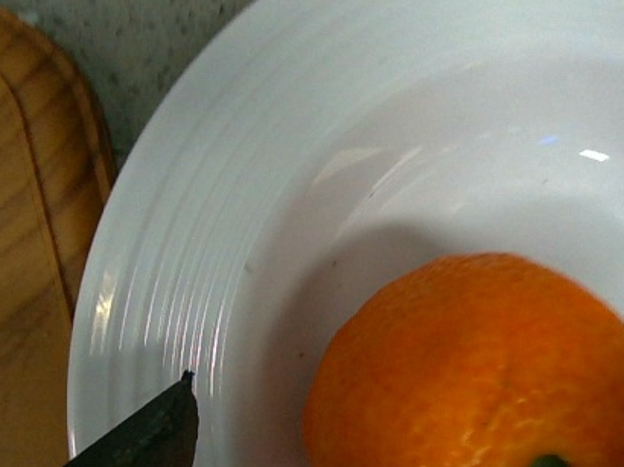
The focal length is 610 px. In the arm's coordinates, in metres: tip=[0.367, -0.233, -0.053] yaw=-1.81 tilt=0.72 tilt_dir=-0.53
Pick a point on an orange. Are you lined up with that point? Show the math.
Orange: pixel (487, 438)
Spot straight below the gripper: (450, 406)
Gap right in the picture ≈ 0.002 m
Gap up in the picture ≈ -0.005 m
Picture right, in the arm's axes = (cos(yaw), sin(yaw)) = (cos(-1.81), sin(-1.81)) = (-0.237, -0.972)
Picture up, in the arm's axes = (-sin(yaw), cos(yaw)) = (0.972, -0.237)
Move = gap right × picture right + gap up × picture up = 0.002 × (-0.237, -0.972) + (-0.005) × (0.972, -0.237) = (-0.005, -0.001) m
Goal = tip + move = (0.367, -0.233) + (-0.005, -0.001) = (0.362, -0.234) m
Length of the move = √((-0.005)² + (-0.001)²) = 0.005 m
Lined up (within 0.02 m)? 0.005 < 0.02, so yes
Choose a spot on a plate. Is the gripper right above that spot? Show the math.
Plate: pixel (512, 105)
Spot straight below the gripper: (450, 406)
Gap right in the picture ≈ 0.027 m
Gap up in the picture ≈ 0.071 m
Picture right, in the arm's axes = (cos(yaw), sin(yaw)) = (cos(-1.81), sin(-1.81)) = (-0.237, -0.972)
Picture up, in the arm's axes = (-sin(yaw), cos(yaw)) = (0.972, -0.237)
Move = gap right × picture right + gap up × picture up = 0.027 × (-0.237, -0.972) + 0.071 × (0.972, -0.237) = (0.063, -0.043) m
Goal = tip + move = (0.367, -0.233) + (0.063, -0.043) = (0.430, -0.276) m
Length of the move = √(0.063² + (-0.043)²) = 0.076 m
Lined up (within 0.02 m)? 0.076 ≥ 0.02, so no
